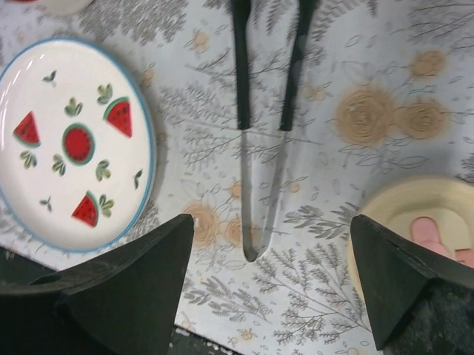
<question>0.3 metres forward along the gripper axis — would that still leave it short of the plate at (70, 132)? (yes/no)</question>
<answer>no</answer>
<question>Determine the left-right offset of the plate at (70, 132) from the fingertips. Measure in m.</question>
<answer>0.20 metres to the left</answer>
